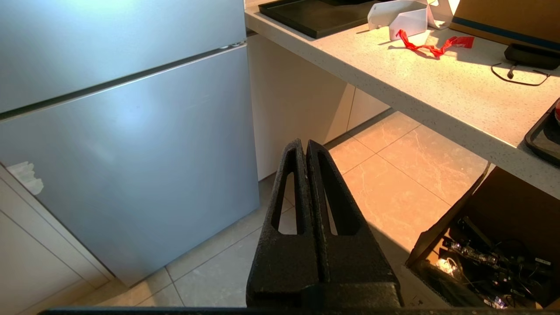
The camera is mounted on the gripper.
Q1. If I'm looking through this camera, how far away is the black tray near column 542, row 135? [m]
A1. 0.389 m.

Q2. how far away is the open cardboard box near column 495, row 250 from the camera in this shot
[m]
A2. 1.099 m.

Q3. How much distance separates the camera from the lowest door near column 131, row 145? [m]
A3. 0.729 m.

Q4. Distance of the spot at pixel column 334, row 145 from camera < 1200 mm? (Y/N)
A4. N.

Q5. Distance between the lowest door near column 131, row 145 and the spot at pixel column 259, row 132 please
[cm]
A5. 50.8 cm.

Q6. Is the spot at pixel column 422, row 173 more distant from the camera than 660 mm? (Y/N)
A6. Y.

